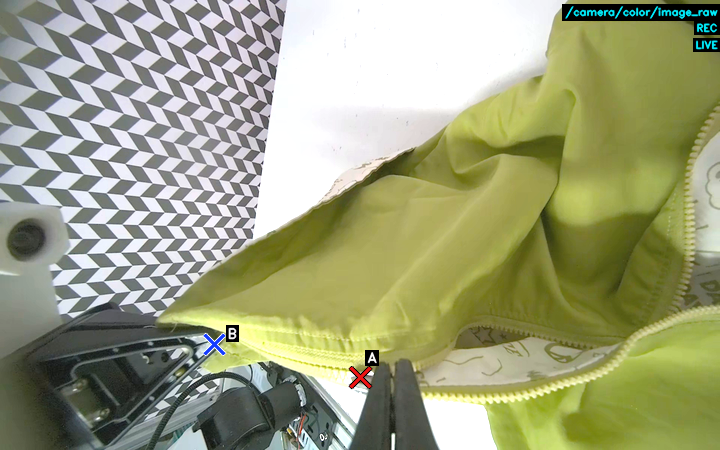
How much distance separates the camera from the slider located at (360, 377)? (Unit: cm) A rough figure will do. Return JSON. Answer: {"answer_cm": 12}
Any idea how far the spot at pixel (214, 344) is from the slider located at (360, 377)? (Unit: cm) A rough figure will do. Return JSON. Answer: {"answer_cm": 12}
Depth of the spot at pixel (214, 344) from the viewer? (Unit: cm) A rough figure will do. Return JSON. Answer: {"answer_cm": 17}
